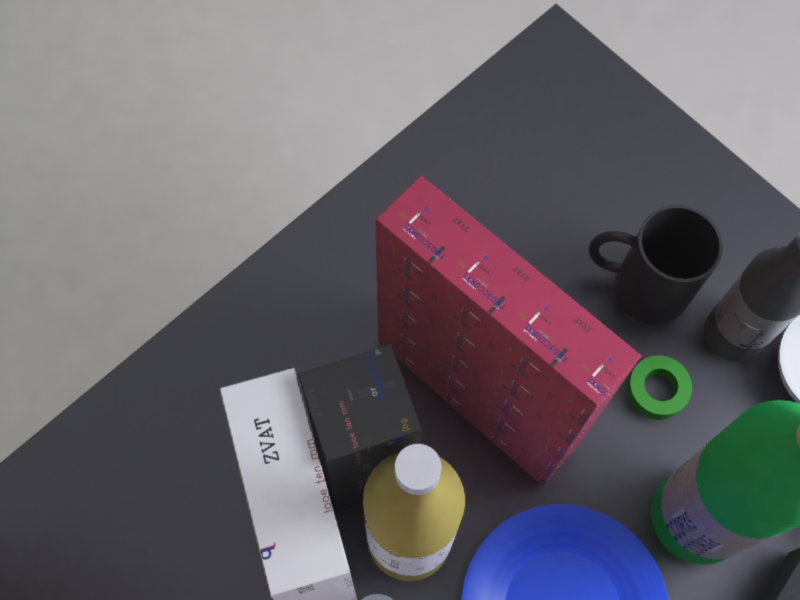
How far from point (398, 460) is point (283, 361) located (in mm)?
359

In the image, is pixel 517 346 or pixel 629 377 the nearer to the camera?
pixel 517 346

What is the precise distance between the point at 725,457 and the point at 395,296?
0.289 metres

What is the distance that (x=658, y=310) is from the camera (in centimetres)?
102.2

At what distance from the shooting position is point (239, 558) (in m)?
0.973

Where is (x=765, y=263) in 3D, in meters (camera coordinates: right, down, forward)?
(0.306, -0.031, 0.908)

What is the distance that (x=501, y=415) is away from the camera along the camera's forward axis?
3.037 ft

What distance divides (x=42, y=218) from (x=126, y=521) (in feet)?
3.782

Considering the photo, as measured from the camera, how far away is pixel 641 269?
3.203 feet

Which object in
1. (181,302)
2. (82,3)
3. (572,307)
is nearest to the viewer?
(572,307)

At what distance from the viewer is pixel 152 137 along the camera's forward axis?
6.773 feet

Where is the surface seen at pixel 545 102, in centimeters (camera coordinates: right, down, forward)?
(15.4, -20.9, 114.6)

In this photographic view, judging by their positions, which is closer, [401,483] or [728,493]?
[401,483]

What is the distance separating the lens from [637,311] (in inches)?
41.01

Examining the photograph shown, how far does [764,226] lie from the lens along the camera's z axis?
109.6 centimetres

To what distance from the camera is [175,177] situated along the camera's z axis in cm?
203.4

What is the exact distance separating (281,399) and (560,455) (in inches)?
9.34

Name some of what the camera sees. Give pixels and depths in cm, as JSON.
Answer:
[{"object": "box", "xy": [492, 331], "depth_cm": 78.3}]
